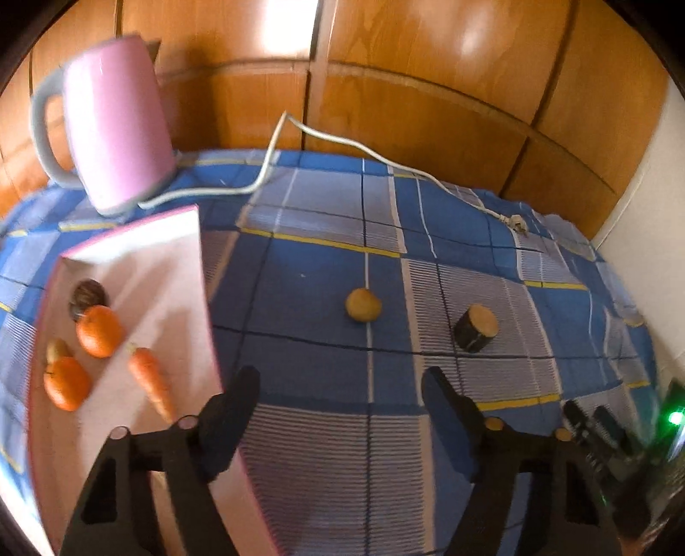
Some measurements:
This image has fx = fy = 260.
Prompt: Determine the physical width of the small yellow fruit at (363, 305). Answer in a sentence.
Response: A grasp on the small yellow fruit at (363, 305) requires a jaw opening of about 2.8 centimeters.

Prompt: How much distance lies between the carrot at (151, 381) and the small yellow fruit at (363, 305), point to point? Answer in a sentence.
Response: In the real scene, the carrot at (151, 381) and the small yellow fruit at (363, 305) are separated by 15.7 centimeters, point to point.

Prompt: what depth is the dark cut stump at (475, 327) at
Answer in a sentence.
Response: The estimated depth of the dark cut stump at (475, 327) from the camera is 19.0 centimeters.

Prompt: Give the depth of the small yellow fruit at (363, 305) relative to the camera. Answer in a sentence.
Response: The small yellow fruit at (363, 305) has a depth from the camera of 19.3 centimeters.

Prompt: what depth is the carrot at (151, 381) at
Tell me briefly.
Response: The camera depth at the carrot at (151, 381) is 12.9 centimeters.

